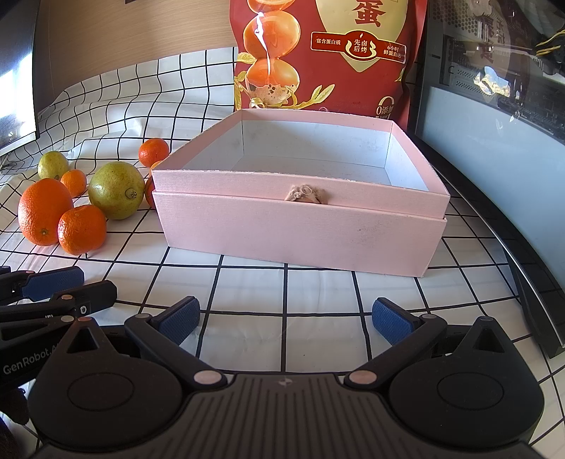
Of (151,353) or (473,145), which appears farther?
(473,145)

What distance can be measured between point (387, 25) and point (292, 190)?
0.879 feet

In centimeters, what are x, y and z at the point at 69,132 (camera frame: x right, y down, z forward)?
(-44.5, -21.7, 37.4)

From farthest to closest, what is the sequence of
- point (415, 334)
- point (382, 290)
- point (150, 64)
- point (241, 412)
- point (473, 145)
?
point (150, 64), point (473, 145), point (382, 290), point (415, 334), point (241, 412)

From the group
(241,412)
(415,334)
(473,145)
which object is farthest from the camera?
(473,145)

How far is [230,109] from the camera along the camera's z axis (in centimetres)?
40.6

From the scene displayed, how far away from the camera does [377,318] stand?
0.136 meters

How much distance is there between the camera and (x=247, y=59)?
1.018 ft

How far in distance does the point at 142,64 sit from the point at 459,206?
0.558m

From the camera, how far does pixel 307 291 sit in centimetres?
17.0

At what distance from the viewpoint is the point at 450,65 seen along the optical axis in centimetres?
28.4

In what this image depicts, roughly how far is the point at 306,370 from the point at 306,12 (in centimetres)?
36.6

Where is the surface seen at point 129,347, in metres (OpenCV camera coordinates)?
(-0.053, 0.038, 0.073)

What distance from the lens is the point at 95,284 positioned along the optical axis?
13.6 centimetres

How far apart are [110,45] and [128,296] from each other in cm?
50.5

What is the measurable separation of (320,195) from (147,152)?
28.9 cm

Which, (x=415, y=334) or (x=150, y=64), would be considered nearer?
(x=415, y=334)

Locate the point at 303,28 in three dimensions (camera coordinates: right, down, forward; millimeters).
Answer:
(23, -258, 250)

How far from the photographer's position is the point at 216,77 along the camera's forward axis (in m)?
0.381

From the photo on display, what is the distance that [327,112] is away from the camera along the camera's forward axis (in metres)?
0.297

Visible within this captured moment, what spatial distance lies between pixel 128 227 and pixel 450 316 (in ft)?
0.935

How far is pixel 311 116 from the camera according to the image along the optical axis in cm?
30.3
